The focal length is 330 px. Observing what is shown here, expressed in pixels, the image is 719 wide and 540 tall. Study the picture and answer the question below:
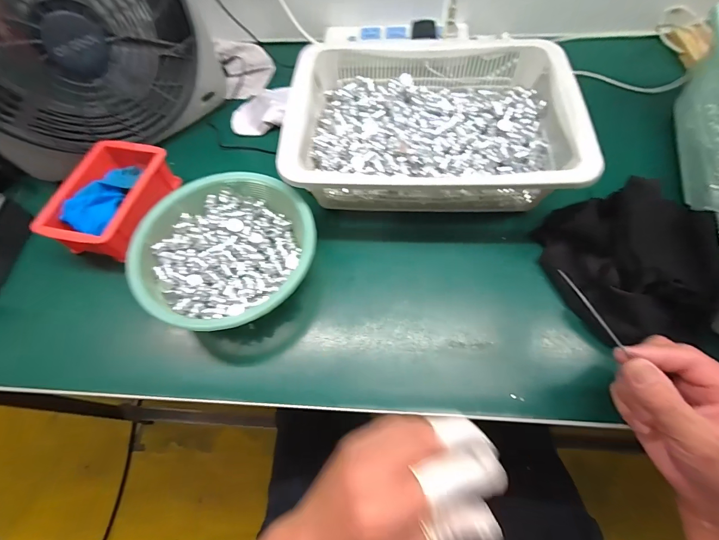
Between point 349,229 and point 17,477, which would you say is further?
point 17,477

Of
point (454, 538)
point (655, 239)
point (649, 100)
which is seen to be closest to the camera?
point (454, 538)

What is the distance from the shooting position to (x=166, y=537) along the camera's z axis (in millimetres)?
974

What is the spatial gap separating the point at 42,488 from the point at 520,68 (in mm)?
1846

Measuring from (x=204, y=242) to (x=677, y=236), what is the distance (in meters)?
0.475

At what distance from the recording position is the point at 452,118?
0.448m

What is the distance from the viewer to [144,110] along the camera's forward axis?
1.610ft

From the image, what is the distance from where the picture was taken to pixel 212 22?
60.5cm

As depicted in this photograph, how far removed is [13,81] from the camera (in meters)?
0.376

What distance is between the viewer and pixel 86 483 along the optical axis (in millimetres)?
1220

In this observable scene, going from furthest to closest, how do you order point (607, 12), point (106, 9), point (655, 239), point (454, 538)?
1. point (607, 12)
2. point (106, 9)
3. point (655, 239)
4. point (454, 538)

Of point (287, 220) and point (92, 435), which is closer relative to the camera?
point (287, 220)

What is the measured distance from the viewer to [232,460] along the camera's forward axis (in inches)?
42.85

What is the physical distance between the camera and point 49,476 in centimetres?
116.7

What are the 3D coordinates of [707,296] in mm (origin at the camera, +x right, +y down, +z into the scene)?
(306, 23, 300)

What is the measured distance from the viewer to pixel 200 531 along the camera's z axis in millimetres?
997

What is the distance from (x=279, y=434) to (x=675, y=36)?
908 mm

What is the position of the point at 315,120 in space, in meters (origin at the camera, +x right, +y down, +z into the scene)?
(-0.060, -0.198, 0.448)

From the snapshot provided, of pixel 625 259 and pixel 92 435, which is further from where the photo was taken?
pixel 92 435

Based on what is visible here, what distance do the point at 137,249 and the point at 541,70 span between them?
52.6 centimetres

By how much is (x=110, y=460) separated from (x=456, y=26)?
1.767 meters

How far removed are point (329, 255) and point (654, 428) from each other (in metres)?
0.355

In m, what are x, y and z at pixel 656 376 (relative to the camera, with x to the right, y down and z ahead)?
(0.221, 0.080, 0.252)
